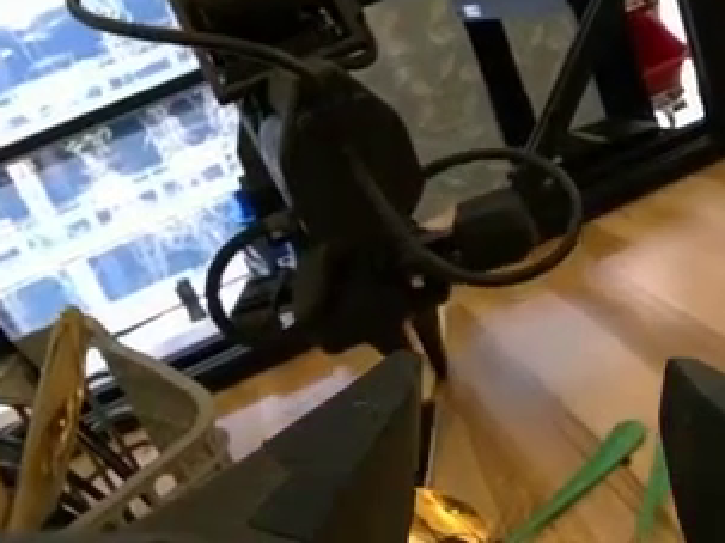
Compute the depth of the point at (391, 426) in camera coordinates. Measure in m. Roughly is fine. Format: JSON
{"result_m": 0.08}
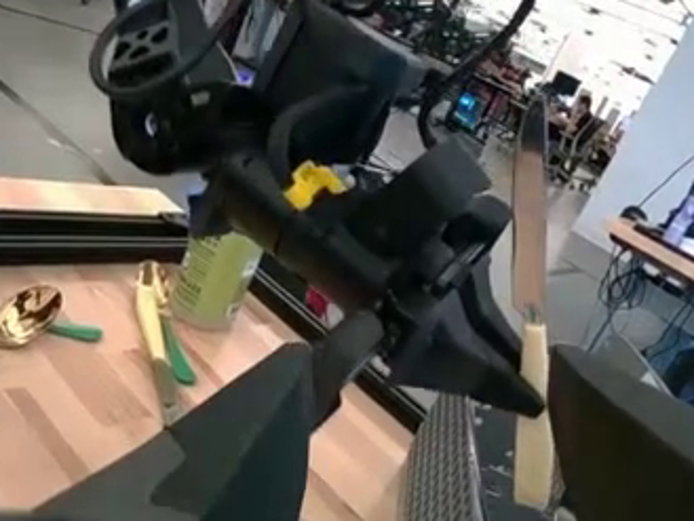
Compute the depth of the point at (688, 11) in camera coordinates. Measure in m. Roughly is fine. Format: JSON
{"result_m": 4.58}
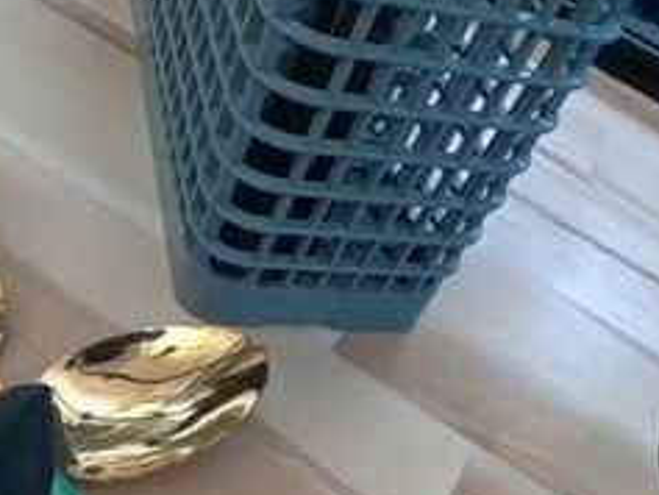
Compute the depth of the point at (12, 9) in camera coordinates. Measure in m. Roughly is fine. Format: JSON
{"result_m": 0.35}
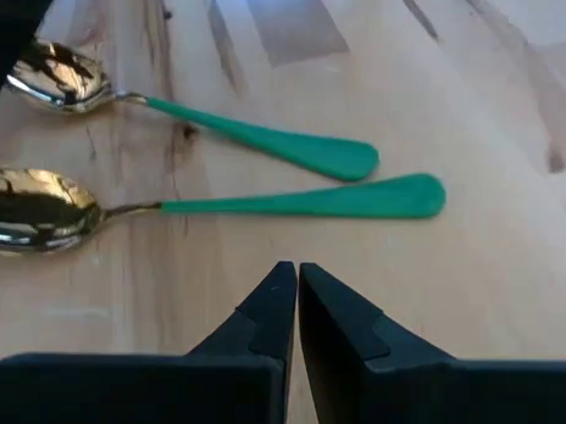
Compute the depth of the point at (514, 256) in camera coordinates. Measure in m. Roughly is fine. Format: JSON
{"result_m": 0.15}
